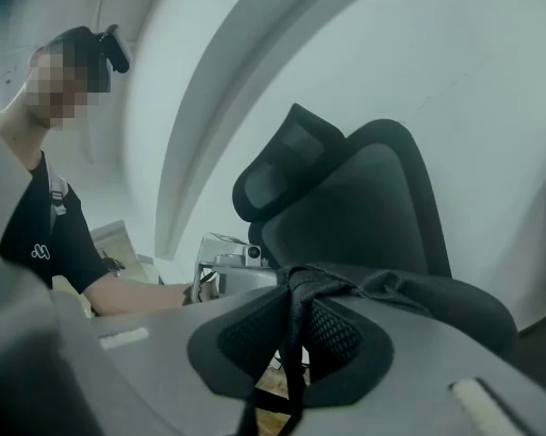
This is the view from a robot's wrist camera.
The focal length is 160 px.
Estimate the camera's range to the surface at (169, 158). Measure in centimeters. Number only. 68.5
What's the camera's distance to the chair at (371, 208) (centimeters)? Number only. 29.5
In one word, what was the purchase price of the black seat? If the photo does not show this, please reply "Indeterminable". Indeterminable
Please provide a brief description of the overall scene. The view is tilted and shows an indoor space with pale, plain walls. A person with a blurred face stands at the left, reaching toward a silver device, while a black chair with a headrest is near the centre. A grey surface with a dark, textured opening and black straps fills the foreground.
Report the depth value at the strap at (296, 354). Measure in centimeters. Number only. 9.5
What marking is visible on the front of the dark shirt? There is a small white looped logo on the shirt.
